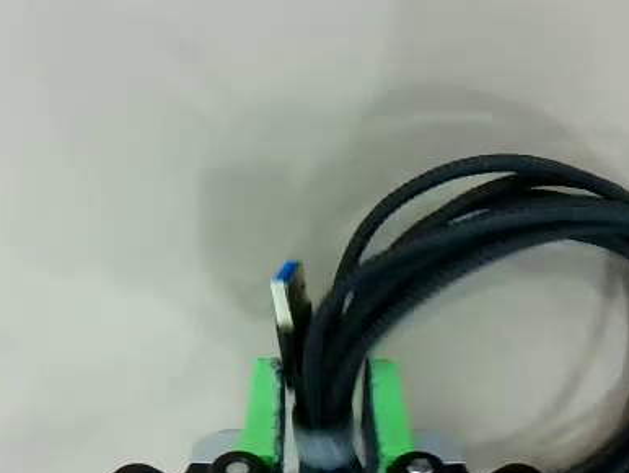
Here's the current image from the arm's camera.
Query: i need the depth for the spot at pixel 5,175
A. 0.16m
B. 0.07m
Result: A
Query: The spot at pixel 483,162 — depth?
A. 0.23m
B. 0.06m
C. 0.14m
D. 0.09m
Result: C
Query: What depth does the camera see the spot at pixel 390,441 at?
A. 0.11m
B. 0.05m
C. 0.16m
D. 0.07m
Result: A
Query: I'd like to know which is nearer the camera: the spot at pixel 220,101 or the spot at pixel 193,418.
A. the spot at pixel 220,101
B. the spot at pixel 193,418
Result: A
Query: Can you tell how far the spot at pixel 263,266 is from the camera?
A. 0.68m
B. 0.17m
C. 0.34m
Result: B
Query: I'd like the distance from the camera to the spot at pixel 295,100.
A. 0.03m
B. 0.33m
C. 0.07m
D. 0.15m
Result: D
